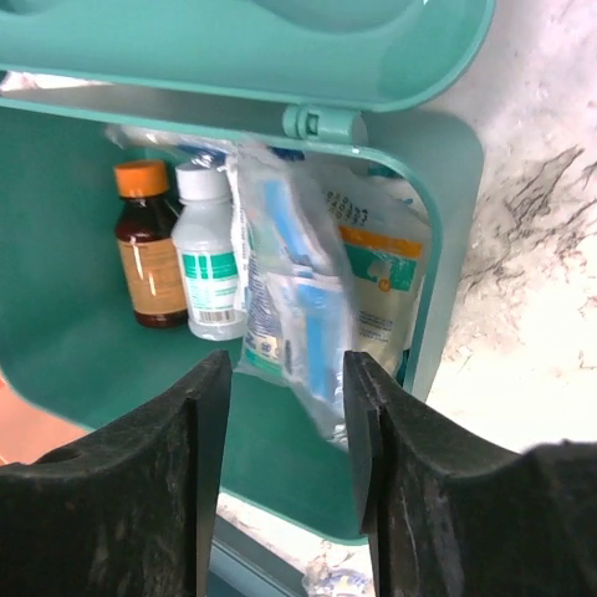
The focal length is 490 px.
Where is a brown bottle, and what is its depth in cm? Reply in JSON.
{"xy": [148, 218], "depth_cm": 28.6}
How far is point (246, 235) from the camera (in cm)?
24.7
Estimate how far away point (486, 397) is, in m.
0.283
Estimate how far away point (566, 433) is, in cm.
27.1
